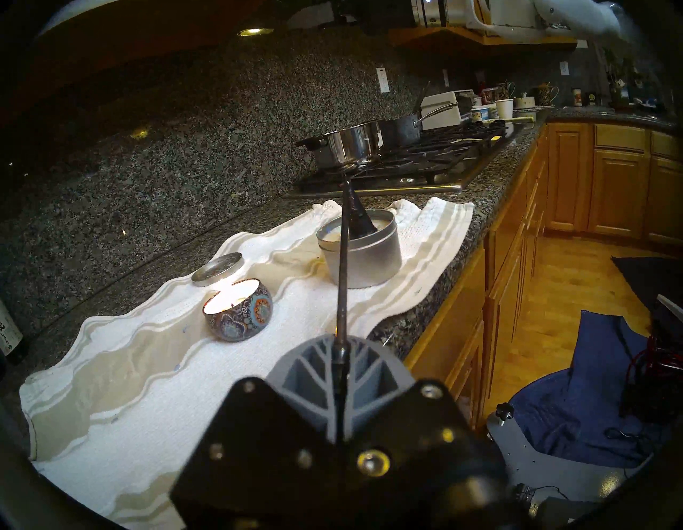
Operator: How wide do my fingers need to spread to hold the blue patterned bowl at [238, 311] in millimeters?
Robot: 58
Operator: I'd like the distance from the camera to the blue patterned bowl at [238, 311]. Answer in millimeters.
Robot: 211
